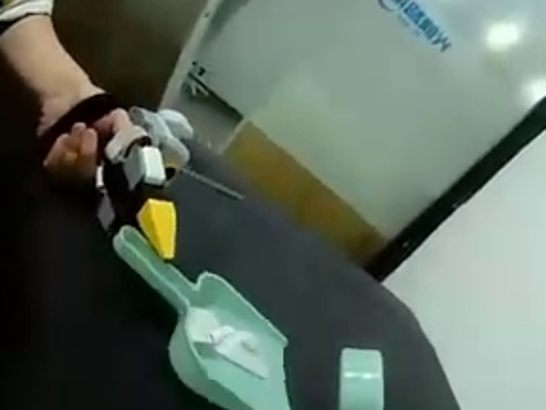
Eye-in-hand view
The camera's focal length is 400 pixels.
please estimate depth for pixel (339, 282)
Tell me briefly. Approximately 683mm.
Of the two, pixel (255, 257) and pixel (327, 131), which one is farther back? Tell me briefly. Pixel (327, 131), by depth.
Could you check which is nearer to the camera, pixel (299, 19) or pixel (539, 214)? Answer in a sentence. That would be pixel (539, 214).
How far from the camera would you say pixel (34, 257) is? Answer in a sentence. It's roughly 266mm from the lens.
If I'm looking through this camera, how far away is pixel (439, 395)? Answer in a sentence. The depth is 570mm.
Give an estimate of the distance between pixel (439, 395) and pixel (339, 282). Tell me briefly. About 266mm apart.
